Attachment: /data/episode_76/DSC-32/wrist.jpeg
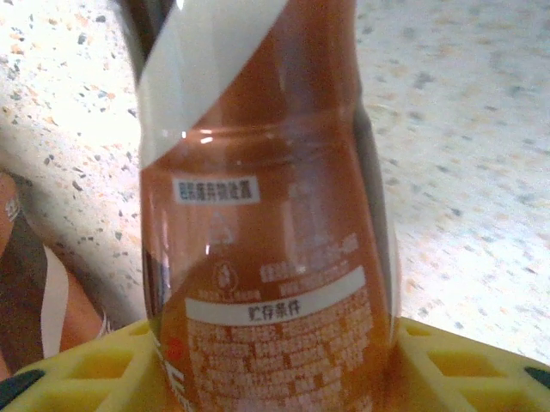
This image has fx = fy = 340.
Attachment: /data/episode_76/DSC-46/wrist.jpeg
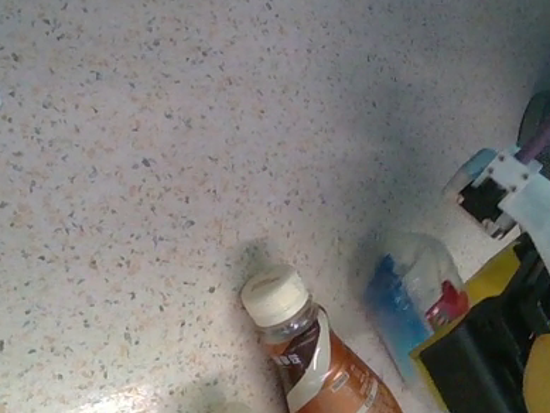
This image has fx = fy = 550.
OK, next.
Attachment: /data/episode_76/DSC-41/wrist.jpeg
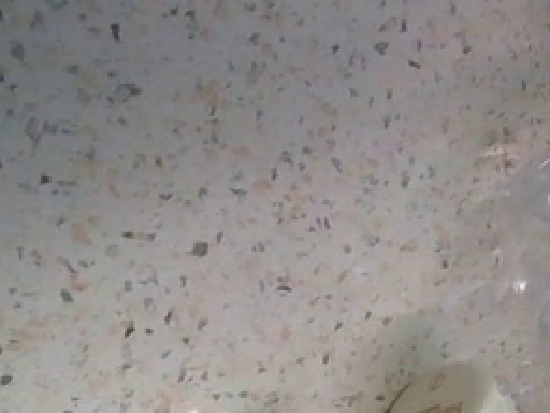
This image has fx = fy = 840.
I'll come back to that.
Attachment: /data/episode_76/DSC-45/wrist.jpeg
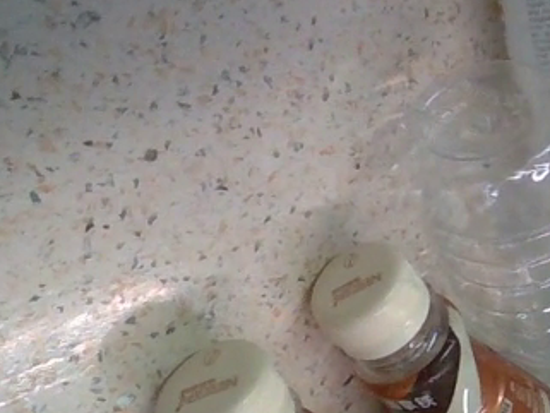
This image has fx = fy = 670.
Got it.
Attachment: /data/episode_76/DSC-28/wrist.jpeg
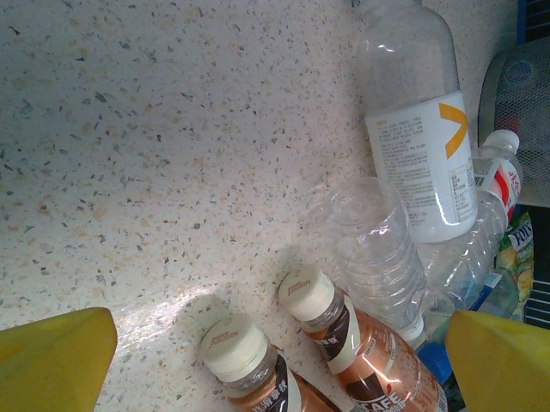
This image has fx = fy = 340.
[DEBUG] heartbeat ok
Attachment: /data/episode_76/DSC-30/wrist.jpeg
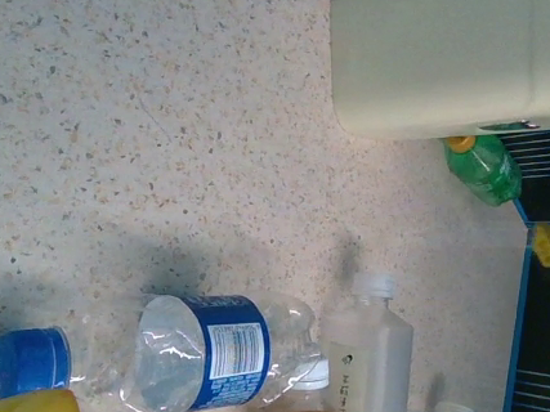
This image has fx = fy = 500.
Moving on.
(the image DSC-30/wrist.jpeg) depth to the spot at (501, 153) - 53.8 cm
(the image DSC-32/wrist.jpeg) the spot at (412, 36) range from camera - 8.6 cm
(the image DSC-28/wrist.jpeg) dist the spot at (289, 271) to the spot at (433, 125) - 13.3 cm
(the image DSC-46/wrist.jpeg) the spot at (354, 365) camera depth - 29.6 cm
